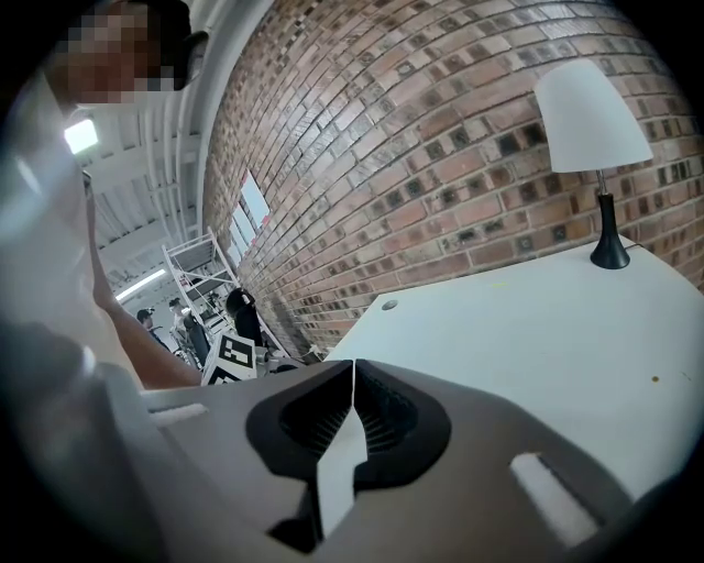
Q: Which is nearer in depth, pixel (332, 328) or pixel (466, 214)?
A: Pixel (466, 214).
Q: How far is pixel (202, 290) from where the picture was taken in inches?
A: About 64.6 inches.
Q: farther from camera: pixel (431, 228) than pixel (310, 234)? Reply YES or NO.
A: NO.
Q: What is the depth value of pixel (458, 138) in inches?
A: About 11.4 inches.
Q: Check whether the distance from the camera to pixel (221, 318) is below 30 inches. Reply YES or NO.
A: NO.
